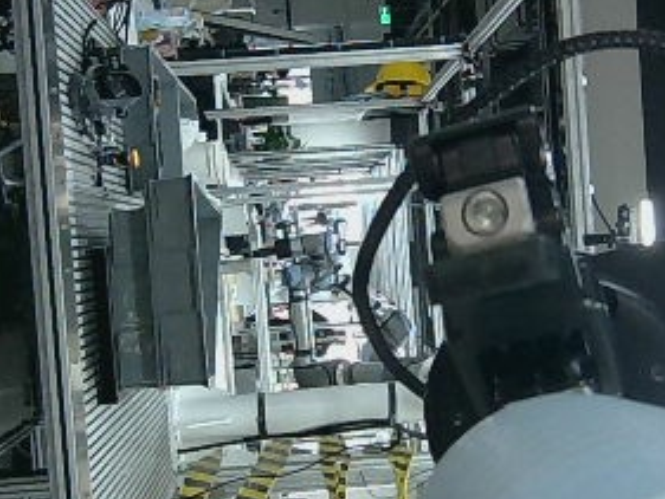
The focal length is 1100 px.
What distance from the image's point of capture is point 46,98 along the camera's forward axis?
188.0 centimetres

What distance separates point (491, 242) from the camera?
225 millimetres

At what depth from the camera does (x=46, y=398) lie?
186.5cm

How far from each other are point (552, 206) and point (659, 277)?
133 millimetres

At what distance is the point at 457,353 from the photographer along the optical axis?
10.05 inches

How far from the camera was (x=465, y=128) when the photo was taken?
23.6cm

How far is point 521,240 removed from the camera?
0.226m

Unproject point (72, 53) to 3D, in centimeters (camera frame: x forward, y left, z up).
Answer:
(203.8, 48.1, 36.3)

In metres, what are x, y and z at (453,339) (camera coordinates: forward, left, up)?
(0.252, -0.028, -0.021)

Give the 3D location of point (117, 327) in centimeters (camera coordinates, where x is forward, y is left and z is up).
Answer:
(216.7, 42.5, -15.4)

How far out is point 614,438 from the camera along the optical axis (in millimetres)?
160

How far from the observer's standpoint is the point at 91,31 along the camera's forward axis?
2150 mm

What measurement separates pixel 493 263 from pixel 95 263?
1.943 m

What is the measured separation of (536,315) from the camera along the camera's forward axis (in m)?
0.240
